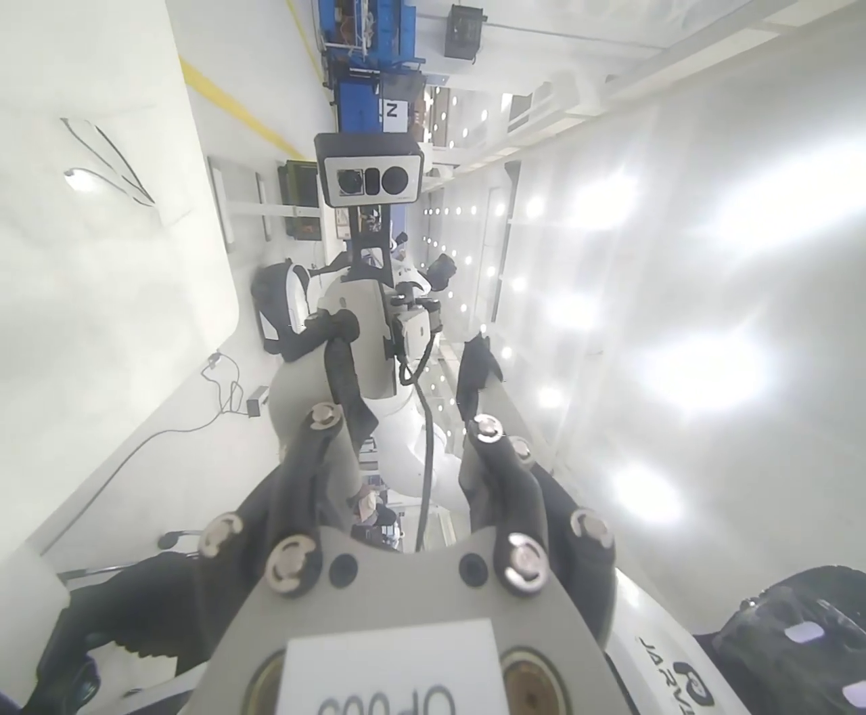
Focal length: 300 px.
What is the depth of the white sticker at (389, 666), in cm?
4.7
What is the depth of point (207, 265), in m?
0.446
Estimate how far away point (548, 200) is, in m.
5.637
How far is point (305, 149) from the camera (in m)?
3.802
